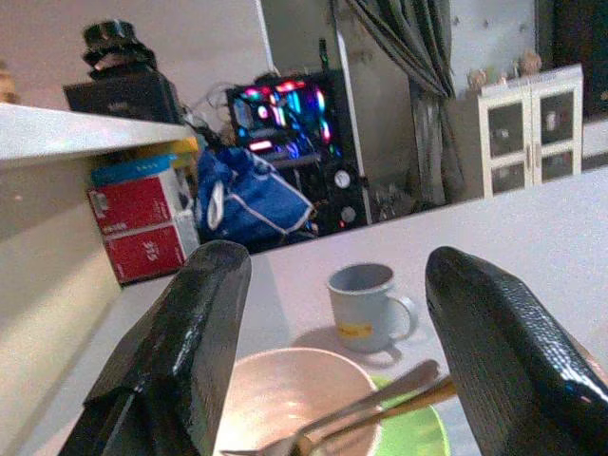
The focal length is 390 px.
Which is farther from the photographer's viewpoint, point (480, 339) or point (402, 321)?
point (402, 321)

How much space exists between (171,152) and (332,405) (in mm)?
798

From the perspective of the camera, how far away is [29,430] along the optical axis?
44.8 cm

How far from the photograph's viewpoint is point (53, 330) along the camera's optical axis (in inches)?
21.46

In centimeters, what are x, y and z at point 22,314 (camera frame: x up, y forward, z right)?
(-11.1, 49.0, -36.2)

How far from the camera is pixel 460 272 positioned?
0.083 m

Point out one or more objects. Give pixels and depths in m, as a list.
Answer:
- pale bowl (290,394): 0.319 m
- wooden utensil (380,398): 0.255 m

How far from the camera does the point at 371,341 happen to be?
418 millimetres

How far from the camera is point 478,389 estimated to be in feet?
0.245

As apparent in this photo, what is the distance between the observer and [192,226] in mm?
869

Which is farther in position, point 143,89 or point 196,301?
point 143,89

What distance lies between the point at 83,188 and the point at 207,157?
274 mm

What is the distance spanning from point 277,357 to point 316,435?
0.080m

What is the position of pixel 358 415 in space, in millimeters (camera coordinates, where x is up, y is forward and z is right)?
(-127, 260, 34)

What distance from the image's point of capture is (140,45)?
99.7 centimetres

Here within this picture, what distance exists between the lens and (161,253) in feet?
2.737

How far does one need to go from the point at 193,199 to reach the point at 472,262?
89.9 centimetres

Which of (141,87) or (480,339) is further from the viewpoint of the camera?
(141,87)
